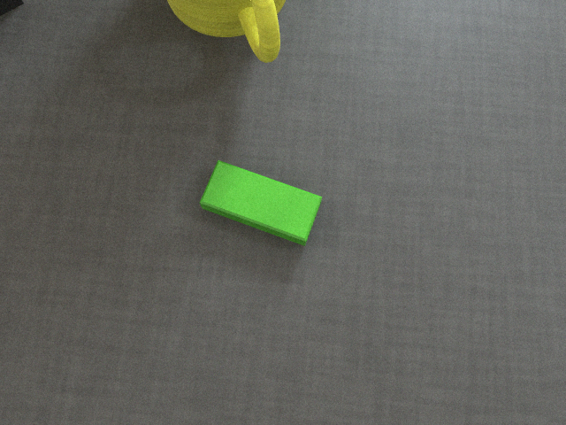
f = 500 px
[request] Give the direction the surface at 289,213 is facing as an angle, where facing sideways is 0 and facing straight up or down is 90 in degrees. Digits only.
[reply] 90
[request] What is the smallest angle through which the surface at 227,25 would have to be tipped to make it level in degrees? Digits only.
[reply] 84
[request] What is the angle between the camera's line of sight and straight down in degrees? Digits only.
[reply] 15
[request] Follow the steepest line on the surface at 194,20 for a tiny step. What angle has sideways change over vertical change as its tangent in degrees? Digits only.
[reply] 6
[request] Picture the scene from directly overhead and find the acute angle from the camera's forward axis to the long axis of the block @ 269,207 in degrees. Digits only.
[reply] 69
